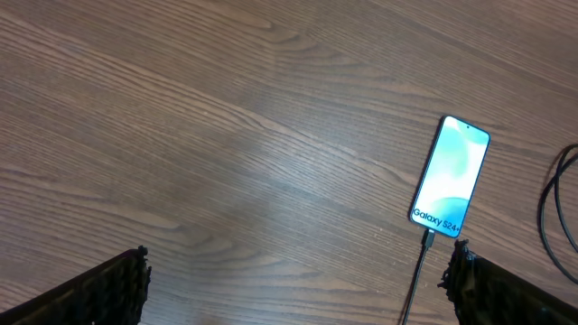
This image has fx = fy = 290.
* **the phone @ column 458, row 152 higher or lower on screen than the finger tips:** higher
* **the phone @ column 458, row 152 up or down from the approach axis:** down
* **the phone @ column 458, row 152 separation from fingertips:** 38.9 cm
